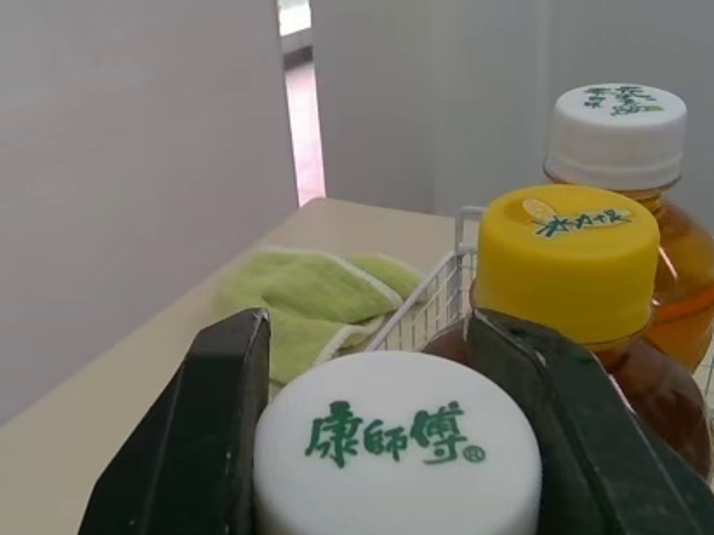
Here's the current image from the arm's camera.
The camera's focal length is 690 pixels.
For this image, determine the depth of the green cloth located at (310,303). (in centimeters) 53.6 cm, roughly.
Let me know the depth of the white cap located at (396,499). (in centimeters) The depth is 6.6 cm.
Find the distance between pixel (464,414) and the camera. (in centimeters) Somewhere near 7.4 cm.
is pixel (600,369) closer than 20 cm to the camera Yes
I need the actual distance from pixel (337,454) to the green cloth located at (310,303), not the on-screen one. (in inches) I'd say 18.4 in.
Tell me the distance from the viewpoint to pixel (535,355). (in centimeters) Approximately 7.9 cm.
